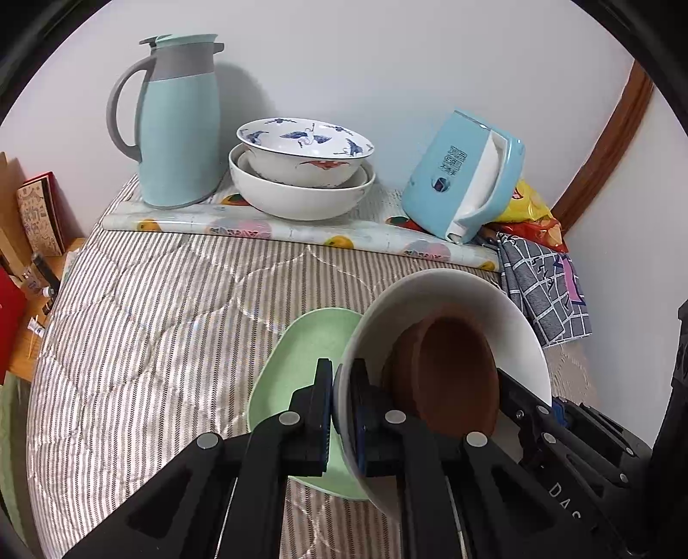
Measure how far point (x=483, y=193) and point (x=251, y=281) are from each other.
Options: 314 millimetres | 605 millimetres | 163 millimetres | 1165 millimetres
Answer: 314 millimetres
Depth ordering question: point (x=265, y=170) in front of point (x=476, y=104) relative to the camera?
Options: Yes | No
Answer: Yes
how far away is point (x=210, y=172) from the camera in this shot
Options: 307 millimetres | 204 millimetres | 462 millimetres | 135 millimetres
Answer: 307 millimetres
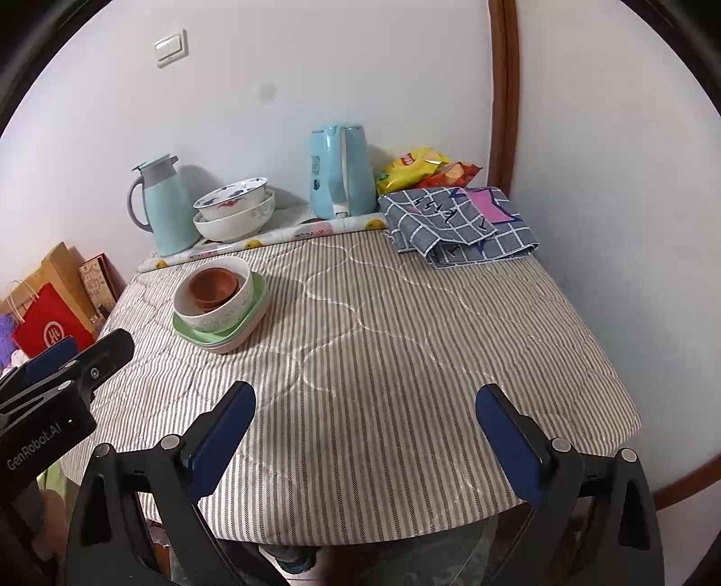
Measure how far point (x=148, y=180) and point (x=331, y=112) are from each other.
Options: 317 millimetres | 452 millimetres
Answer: 452 millimetres
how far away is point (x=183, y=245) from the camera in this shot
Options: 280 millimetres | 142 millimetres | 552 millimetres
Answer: 552 millimetres
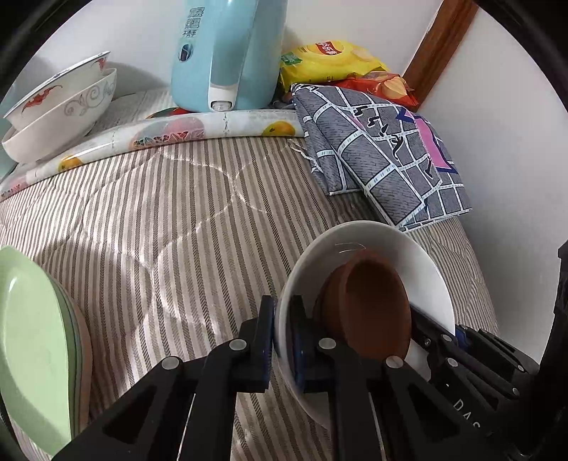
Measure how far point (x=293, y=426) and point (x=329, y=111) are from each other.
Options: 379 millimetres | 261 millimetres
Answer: 261 millimetres
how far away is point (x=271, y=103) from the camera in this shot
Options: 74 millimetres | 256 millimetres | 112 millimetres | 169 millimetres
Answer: 256 millimetres
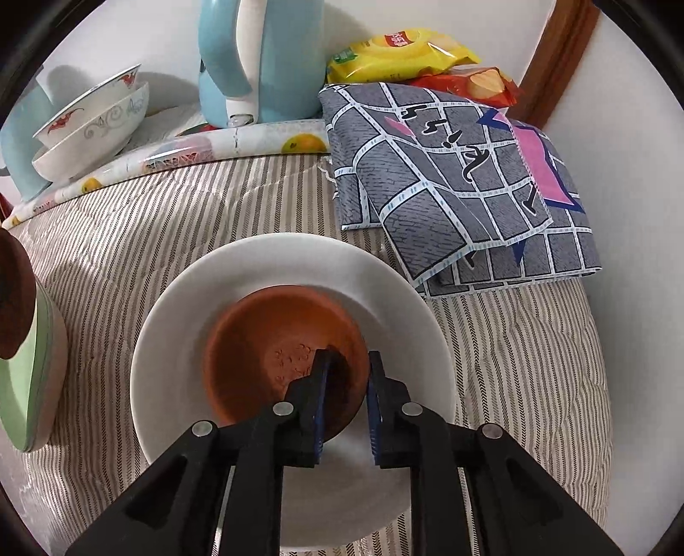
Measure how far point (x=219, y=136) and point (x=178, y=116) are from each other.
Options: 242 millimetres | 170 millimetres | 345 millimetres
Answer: 170 millimetres
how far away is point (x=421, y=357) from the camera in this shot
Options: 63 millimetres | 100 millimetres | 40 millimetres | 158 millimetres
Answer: 100 millimetres
